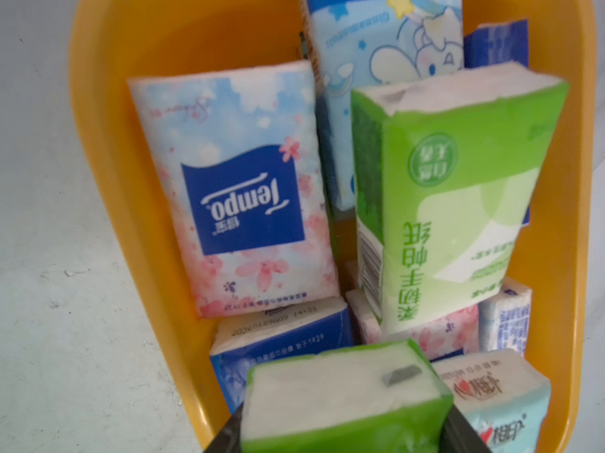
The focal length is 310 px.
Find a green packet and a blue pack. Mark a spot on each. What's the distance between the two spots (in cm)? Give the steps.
Green packet: pixel (451, 136), depth ≈ 6.9 cm
Blue pack: pixel (305, 328), depth ≈ 10.5 cm
Gap across the image ≈ 6.2 cm
Depth gap = 10.5 - 6.9 = 3.6 cm
Total distance = √(gap across the image² + depth gap²) = √(6.2² + 3.6²) = 7.2 cm
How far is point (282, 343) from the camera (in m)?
0.104
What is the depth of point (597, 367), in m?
0.251
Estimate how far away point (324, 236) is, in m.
0.102
